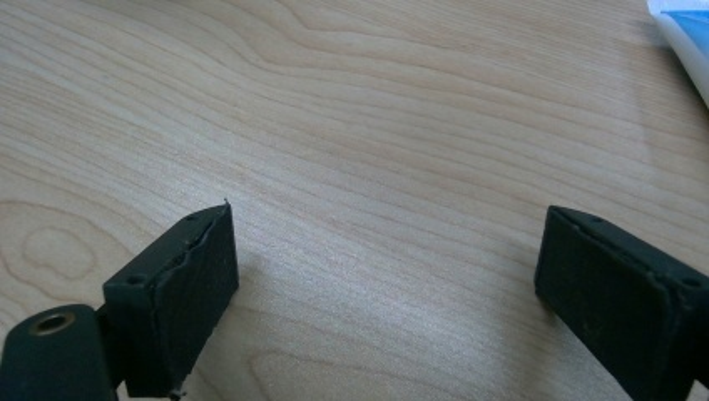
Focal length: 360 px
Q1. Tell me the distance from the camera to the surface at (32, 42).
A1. 5.9 inches.

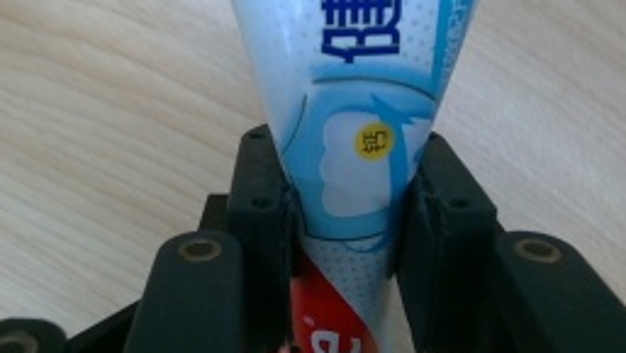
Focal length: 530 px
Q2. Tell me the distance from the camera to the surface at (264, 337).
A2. 3.2 inches.

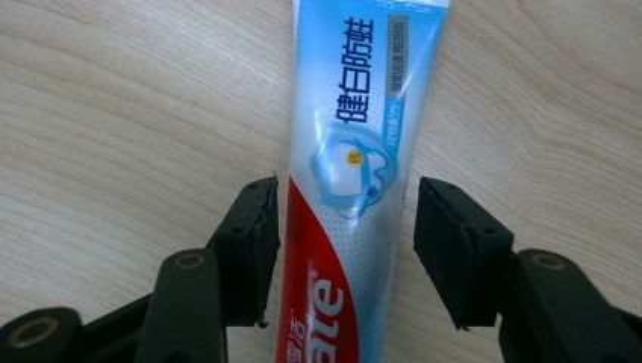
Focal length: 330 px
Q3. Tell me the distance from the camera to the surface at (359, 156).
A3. 4.2 inches.

